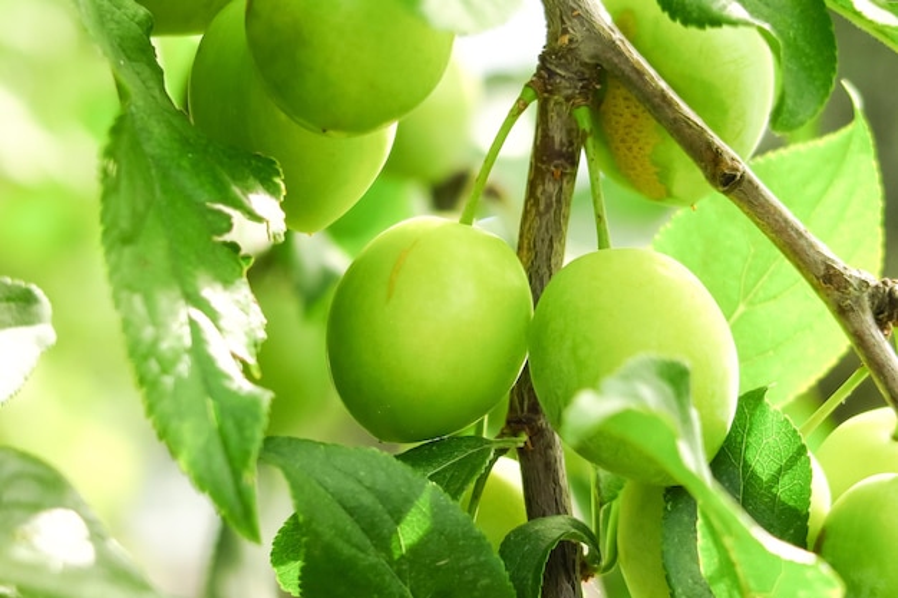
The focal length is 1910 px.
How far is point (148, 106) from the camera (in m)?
0.27
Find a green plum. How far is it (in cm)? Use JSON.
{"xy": [627, 329], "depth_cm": 27.9}
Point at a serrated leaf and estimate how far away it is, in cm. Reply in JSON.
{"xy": [766, 274], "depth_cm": 34.1}
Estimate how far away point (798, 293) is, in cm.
34.4
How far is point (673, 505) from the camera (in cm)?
28.4
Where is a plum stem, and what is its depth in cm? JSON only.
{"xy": [594, 177], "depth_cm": 30.9}
